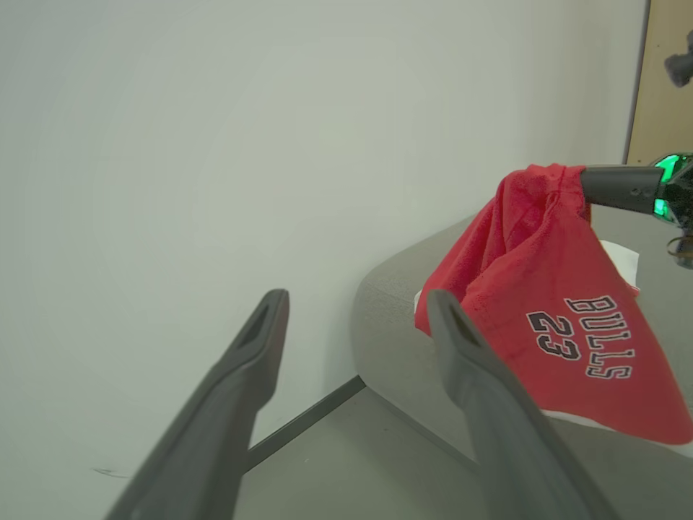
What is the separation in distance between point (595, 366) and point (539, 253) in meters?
0.091

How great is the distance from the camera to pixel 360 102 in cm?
61.1

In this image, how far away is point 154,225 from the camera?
0.484m

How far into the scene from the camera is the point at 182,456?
0.058m

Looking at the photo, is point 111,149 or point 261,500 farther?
point 261,500

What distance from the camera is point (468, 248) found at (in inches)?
9.83

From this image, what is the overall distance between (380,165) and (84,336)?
1.764 ft

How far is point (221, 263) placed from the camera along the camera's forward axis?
21.73 inches

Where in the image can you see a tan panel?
(669,87)

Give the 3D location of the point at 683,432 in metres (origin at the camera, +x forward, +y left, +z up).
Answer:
(0.221, -0.228, -0.118)

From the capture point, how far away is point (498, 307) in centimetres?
23.9

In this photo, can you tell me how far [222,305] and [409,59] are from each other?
54.8cm

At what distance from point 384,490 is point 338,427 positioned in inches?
6.75

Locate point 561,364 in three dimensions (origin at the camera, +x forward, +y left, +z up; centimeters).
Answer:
(24.1, -15.1, -7.4)

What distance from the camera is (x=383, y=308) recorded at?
1.929 feet

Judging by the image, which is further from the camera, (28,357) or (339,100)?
(339,100)

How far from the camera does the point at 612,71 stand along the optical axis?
1187mm

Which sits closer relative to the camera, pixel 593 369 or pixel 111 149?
pixel 593 369
